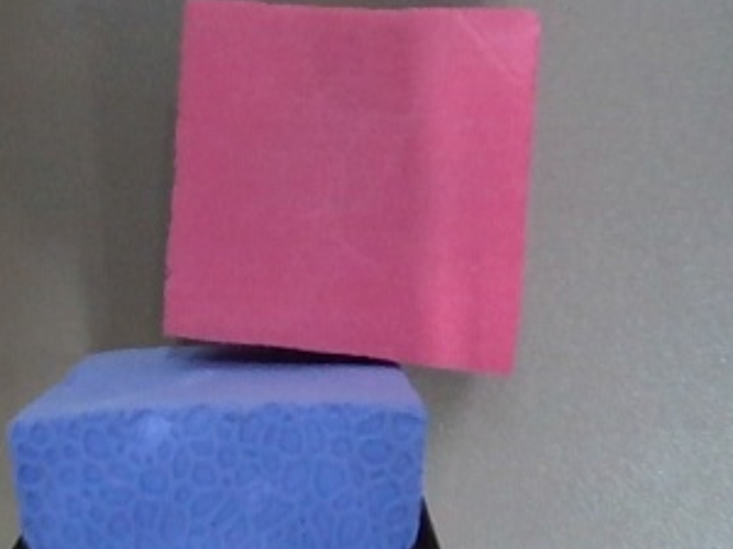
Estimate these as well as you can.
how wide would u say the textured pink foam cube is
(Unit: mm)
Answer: Approximately 58 mm.
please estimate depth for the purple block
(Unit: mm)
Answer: Approximately 130 mm.
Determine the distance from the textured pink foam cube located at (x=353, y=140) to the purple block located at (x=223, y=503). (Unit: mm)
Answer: Approximately 61 mm.
